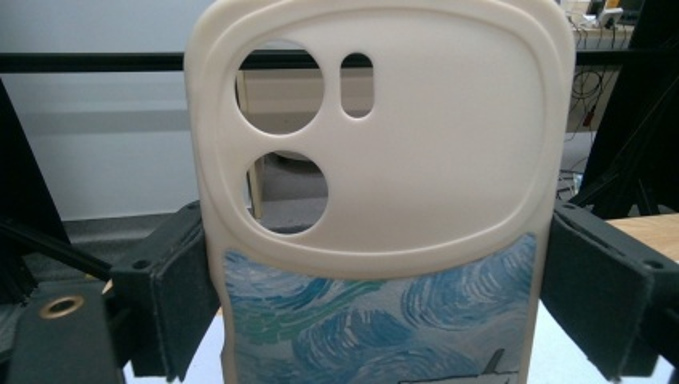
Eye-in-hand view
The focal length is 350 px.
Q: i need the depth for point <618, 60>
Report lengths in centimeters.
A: 104.5 cm.
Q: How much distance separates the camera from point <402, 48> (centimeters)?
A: 6.6 cm.
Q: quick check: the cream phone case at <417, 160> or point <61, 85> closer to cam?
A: The cream phone case at <417, 160>.
